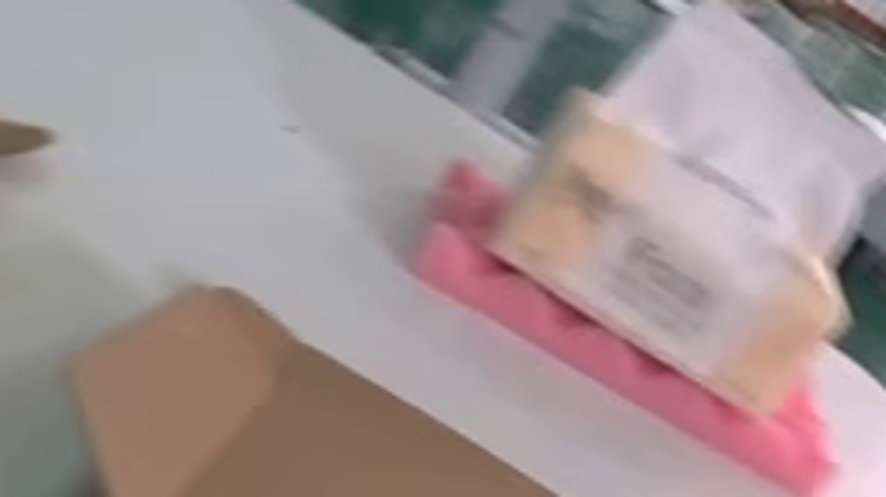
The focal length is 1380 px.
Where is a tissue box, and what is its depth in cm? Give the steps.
Position in the image: (621, 225)
Opposite edges: (535, 169), (818, 350)
Span in pixels = sqrt((818 - 535)**2 + (350 - 169)**2) = 336 px
True span ~ 15.7 cm
Distance = focal length * true span / span in pixels = 1380 * 15.7 / 336 = 64.5 cm
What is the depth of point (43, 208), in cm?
53.6
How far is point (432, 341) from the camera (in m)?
0.613
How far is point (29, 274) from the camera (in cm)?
49.6
